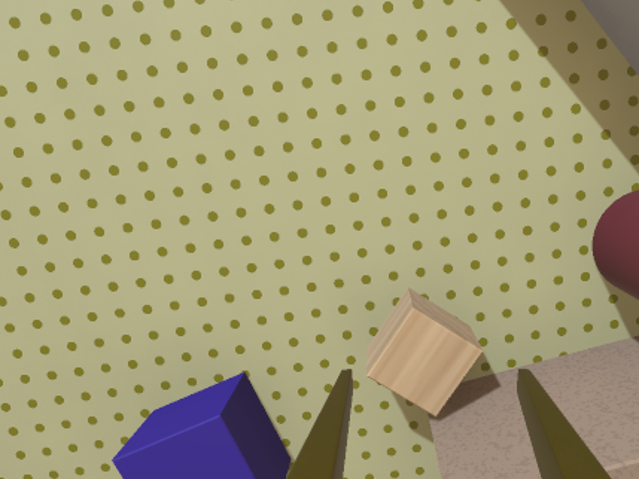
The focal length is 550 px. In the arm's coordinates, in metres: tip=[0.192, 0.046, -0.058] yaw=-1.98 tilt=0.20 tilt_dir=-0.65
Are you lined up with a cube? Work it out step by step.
Cube: pixel (422, 353)
Where the gripper would land: (424, 341)
Gap right in the picture ≈ -0.001 m
Gap up in the picture ≈ -0.005 m
Picture right, in the arm's axes = (cos(yaw), sin(yaw)) = (cos(-1.98), sin(-1.98)) = (-0.398, -0.917)
Picture up, in the arm's axes = (-sin(yaw), cos(yaw)) = (0.917, -0.398)
Move = gap right × picture right + gap up × picture up = -0.001 × (-0.398, -0.917) + (-0.005) × (0.917, -0.398) = (-0.004, 0.003) m
Goal = tip + move = (0.192, 0.046) + (-0.004, 0.003) = (0.188, 0.049) m
Distance to move = √((-0.004)² + 0.003²) = 0.005 m
Lined up (within 0.02 m)? 0.005 < 0.02, so yes
